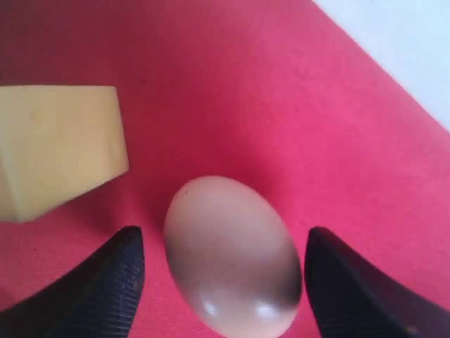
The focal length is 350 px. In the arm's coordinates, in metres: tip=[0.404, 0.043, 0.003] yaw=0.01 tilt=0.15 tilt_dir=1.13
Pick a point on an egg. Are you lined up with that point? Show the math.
Egg: at (232, 254)
Going straight down, the gripper lands at: (227, 252)
Gap right in the picture ≈ -0.001 m
Gap up in the picture ≈ 0.010 m
Picture right, in the arm's axes = (cos(yaw), sin(yaw)) = (cos(0.01), sin(0.01)) = (1.000, 0.010)
Picture up, in the arm's axes = (-sin(yaw), cos(yaw)) = (-0.010, 1.000)
Move = gap right × picture right + gap up × picture up = -0.001 × (1.000, 0.010) + 0.010 × (-0.010, 1.000) = (-0.001, 0.010) m
New position = tip + move = (0.404, 0.043) + (-0.001, 0.010) = (0.403, 0.053) m
Distance to move = √((-0.001)² + 0.010²) = 0.010 m
Lined up (within 0.02 m)? 0.010 < 0.02, so yes
